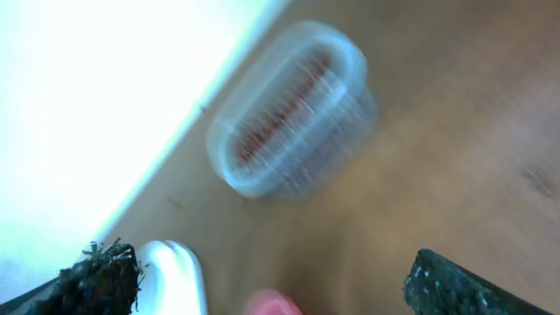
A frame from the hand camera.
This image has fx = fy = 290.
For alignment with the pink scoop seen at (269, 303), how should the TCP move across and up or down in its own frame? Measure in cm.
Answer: 0.7 left, 12.8 down
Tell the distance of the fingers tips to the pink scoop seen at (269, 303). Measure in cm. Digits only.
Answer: 15.3
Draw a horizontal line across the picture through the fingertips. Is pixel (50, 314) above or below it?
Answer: below
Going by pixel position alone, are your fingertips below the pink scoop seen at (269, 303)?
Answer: no
